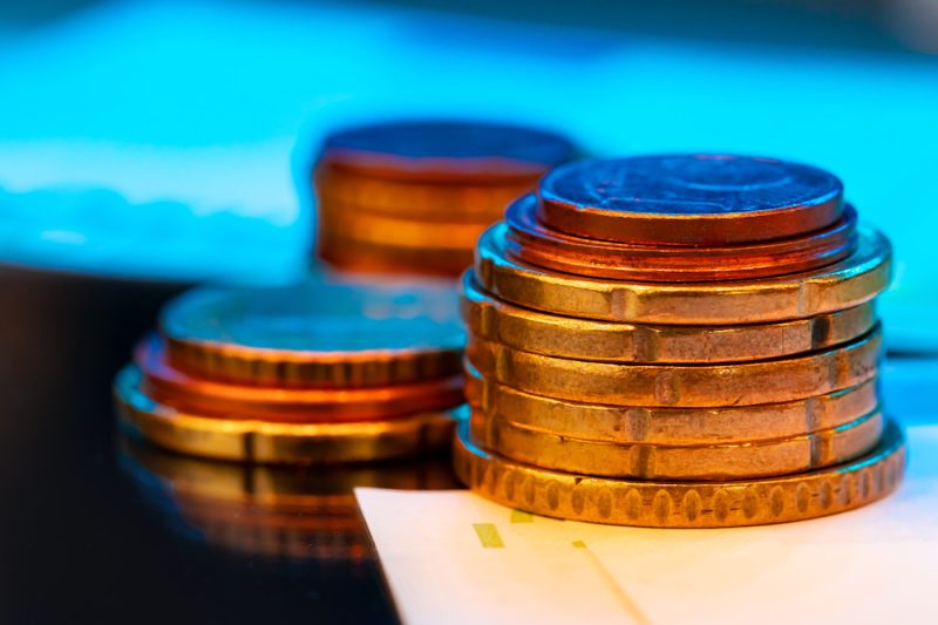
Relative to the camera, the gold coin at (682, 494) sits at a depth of 6 inches.
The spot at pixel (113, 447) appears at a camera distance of 6 inches.
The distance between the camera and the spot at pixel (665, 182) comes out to 6 inches.
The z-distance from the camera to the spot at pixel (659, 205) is 6 inches.
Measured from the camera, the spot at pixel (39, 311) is 7 inches away.
